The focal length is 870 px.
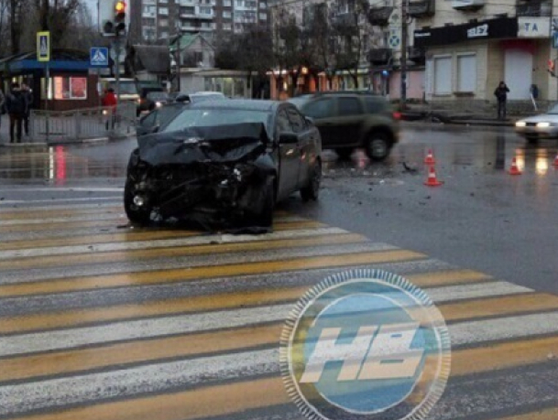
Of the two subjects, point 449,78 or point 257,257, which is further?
point 449,78

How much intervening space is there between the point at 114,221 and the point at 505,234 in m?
4.81

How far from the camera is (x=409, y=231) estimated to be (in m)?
10.6

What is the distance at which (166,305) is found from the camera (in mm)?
6894

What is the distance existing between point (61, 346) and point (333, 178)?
38.4ft

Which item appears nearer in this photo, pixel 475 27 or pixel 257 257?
pixel 257 257

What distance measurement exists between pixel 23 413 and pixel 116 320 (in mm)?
1824

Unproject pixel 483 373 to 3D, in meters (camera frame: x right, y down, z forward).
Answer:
(1.24, 1.00, 5.32)

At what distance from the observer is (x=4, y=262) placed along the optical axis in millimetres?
8487

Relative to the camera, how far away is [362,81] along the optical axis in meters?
71.1

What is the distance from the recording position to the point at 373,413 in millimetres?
4583

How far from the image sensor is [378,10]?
222 feet

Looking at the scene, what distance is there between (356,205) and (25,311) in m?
7.21

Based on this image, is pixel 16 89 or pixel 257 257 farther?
pixel 16 89

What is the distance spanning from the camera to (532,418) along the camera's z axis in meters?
4.61

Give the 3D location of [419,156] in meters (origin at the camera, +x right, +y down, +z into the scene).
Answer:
(3.62, -1.40, 22.68)

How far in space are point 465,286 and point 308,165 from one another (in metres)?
5.73

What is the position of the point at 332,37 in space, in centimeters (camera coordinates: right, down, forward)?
(394, -1287, 6501)

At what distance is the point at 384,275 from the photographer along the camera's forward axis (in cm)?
794

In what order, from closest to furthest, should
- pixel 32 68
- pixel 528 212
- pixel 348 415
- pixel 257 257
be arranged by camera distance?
pixel 348 415, pixel 257 257, pixel 528 212, pixel 32 68

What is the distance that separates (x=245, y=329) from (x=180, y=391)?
1299mm

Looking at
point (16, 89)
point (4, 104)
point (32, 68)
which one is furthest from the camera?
point (32, 68)

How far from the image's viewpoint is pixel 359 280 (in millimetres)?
7485
